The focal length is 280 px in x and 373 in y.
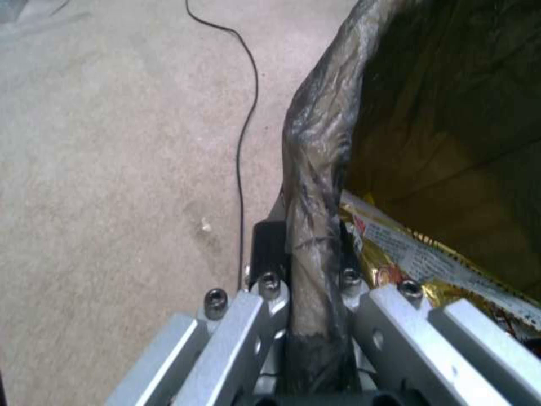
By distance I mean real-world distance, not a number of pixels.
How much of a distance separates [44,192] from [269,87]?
1.889ft

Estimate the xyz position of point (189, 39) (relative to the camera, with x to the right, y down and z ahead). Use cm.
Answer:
(-27.1, -42.2, 91.6)

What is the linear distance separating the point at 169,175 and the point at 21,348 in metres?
0.333

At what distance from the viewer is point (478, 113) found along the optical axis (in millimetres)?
195

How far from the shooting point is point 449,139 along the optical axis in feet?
0.711

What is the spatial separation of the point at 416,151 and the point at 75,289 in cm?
54.4

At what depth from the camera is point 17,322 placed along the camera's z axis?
1.457ft

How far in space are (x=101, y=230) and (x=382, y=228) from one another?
1.677 ft

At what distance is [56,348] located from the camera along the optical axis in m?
0.427

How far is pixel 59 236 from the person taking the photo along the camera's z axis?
523mm

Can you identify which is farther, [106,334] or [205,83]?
[205,83]

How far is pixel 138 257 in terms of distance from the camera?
20.03 inches

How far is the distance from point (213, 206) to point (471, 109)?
46.7cm

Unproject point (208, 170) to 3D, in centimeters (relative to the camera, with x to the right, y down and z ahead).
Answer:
(-13.8, -6.2, 62.5)

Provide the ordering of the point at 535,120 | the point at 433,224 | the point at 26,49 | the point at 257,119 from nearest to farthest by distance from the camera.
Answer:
the point at 535,120 → the point at 433,224 → the point at 257,119 → the point at 26,49

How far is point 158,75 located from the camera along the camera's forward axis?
799 mm

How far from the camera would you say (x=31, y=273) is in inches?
19.09

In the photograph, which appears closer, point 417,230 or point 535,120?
point 535,120

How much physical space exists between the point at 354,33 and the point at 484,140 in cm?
15.3

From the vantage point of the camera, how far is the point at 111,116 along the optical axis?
702 mm

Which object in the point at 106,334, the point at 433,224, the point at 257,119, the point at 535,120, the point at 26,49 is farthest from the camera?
the point at 26,49

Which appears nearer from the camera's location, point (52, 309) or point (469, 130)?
point (469, 130)

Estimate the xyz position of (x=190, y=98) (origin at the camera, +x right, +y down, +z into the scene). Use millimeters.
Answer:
(-218, -221, 751)
